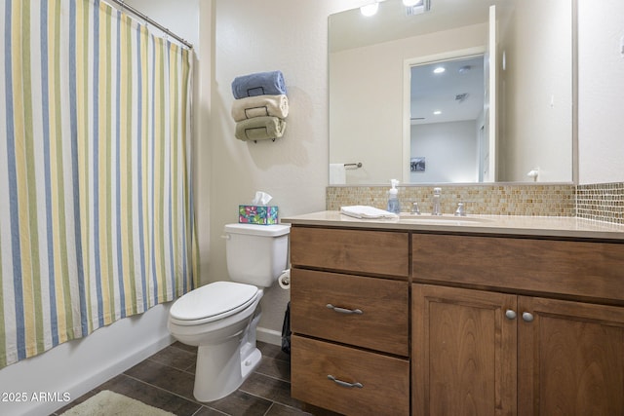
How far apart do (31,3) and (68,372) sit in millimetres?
1592

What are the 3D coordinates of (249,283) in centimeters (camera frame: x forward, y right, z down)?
(160, -36, 43)

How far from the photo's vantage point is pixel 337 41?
1571mm

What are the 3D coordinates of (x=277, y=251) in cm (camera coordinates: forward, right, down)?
(154, -19, 24)

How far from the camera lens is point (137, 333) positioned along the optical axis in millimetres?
1576

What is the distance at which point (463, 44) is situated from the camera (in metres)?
1.34

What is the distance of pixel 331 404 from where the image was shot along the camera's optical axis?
1106 mm

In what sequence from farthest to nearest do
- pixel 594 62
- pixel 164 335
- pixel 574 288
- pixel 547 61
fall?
pixel 164 335
pixel 547 61
pixel 594 62
pixel 574 288

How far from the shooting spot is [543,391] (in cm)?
83

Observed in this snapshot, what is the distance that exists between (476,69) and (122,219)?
1.94 meters

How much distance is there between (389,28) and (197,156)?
4.67 ft

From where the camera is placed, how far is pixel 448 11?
1.37 m

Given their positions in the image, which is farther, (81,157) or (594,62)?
(81,157)

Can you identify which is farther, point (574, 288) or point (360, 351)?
point (360, 351)

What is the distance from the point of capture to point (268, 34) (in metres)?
1.75

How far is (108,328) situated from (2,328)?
0.43 metres

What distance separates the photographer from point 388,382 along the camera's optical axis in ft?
3.30

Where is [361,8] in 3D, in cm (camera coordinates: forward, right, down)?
(153, 27, -111)

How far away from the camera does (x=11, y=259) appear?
42.3 inches

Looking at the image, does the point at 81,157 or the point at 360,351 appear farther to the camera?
the point at 81,157

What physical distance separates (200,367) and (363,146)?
1.40 m

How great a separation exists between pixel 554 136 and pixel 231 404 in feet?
6.15

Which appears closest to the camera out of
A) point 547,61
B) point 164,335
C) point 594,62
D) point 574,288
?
point 574,288
